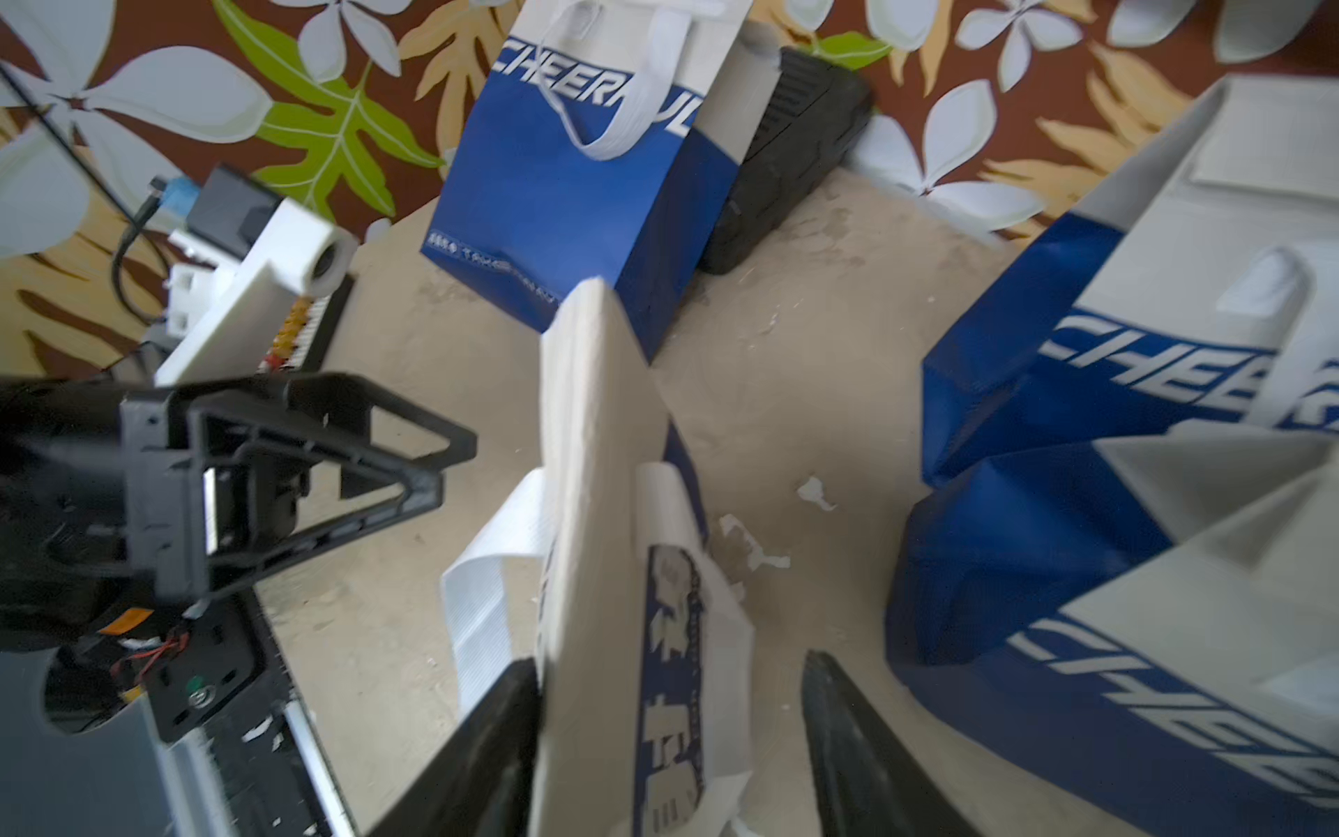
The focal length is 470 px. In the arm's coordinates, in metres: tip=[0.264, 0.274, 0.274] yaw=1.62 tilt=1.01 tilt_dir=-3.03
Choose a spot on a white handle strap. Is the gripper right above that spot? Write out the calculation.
White handle strap: pixel (648, 85)
Going straight down, the gripper lands at: (700, 709)
Offset right in the image ~ -0.023 m
Offset up in the image ~ 0.343 m
Image right, in the arm's axes = (cos(yaw), sin(yaw)) = (cos(1.62), sin(1.62)) = (-0.049, 0.999)
Image up, in the arm's axes = (-sin(yaw), cos(yaw)) = (-0.999, -0.049)
Move = offset right * image right + offset up * image up = -0.023 * (-0.049, 0.999) + 0.343 * (-0.999, -0.049) = (-0.342, -0.040) m
Target = tip + move = (0.264, 0.274) + (-0.342, -0.040) = (-0.078, 0.234) m
Distance to move = sqrt((-0.342)**2 + (-0.040)**2) = 0.344 m
Lined up (within 0.02 m)? 0.344 >= 0.02, so no
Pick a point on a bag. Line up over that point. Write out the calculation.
Bag: pixel (560, 207)
Going straight down, the gripper lands at: (700, 709)
Offset right in the image ~ -0.094 m
Offset up in the image ~ 0.298 m
Image right, in the arm's axes = (cos(yaw), sin(yaw)) = (cos(1.62), sin(1.62)) = (-0.049, 0.999)
Image up, in the arm's axes = (-sin(yaw), cos(yaw)) = (-0.999, -0.049)
Move = offset right * image right + offset up * image up = -0.094 * (-0.049, 0.999) + 0.298 * (-0.999, -0.049) = (-0.293, -0.109) m
Target = tip + move = (0.264, 0.274) + (-0.293, -0.109) = (-0.029, 0.165) m
Distance to move = sqrt((-0.293)**2 + (-0.109)**2) = 0.313 m
Lined up before moving (within 0.02 m)? 0.313 >= 0.02, so no
